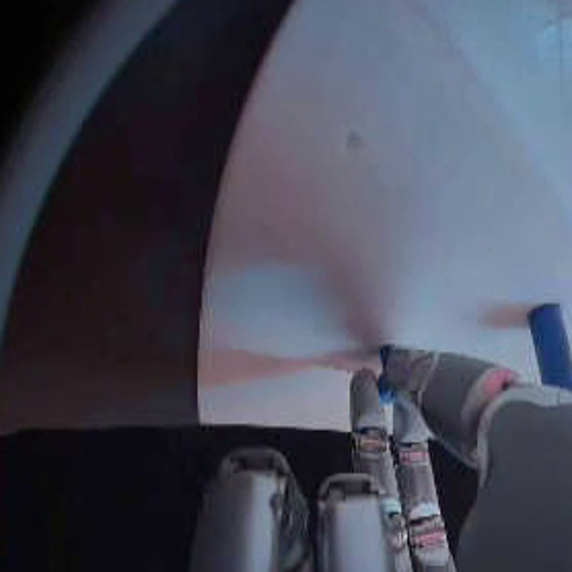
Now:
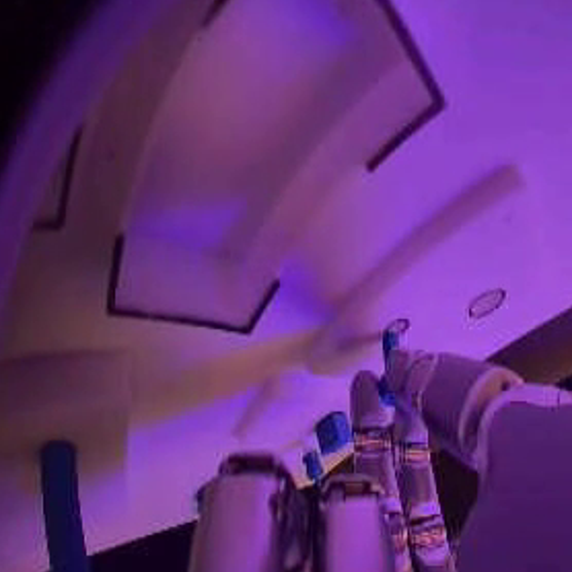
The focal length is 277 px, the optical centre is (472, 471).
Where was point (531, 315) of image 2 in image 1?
out of view
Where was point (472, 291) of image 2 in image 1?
out of view
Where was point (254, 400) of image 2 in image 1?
out of view
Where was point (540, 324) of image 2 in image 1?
out of view
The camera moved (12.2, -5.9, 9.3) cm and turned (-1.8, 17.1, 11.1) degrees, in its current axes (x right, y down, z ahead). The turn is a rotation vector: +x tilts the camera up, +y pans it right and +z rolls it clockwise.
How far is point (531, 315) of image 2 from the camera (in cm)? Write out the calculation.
In image 1: out of view, so can't triangulate
Estimated depth ≈ 19.8 cm
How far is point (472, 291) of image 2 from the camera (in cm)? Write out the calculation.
In image 1: out of view, so can't triangulate
Estimated depth ≈ 12.8 cm
